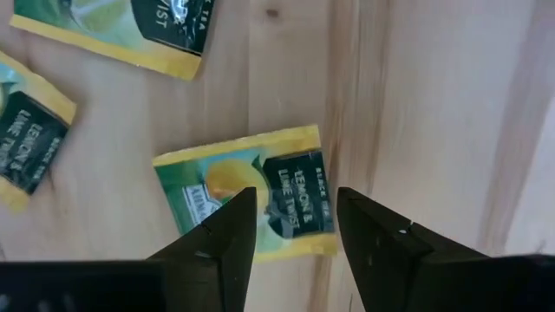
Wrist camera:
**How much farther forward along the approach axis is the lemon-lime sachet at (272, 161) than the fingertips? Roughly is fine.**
Estimated 2 centimeters.

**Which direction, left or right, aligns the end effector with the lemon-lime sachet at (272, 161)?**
Left, judging by the image.

